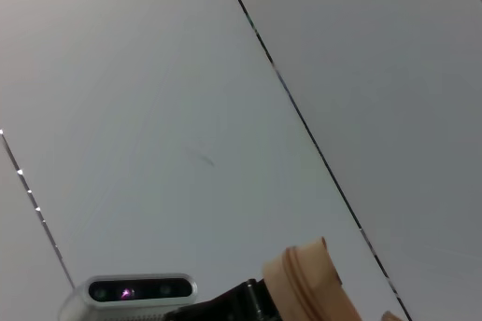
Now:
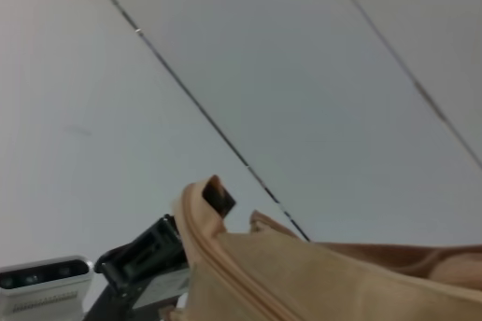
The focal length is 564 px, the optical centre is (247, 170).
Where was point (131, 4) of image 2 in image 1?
[282, 44]
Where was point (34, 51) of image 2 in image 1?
[181, 73]
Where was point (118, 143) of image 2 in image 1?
[238, 176]
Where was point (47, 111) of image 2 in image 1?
[179, 131]
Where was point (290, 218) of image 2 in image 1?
[398, 297]
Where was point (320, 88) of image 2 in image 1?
[462, 166]
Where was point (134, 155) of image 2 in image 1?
[250, 192]
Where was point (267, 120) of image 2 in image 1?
[394, 187]
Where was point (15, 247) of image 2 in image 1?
[119, 256]
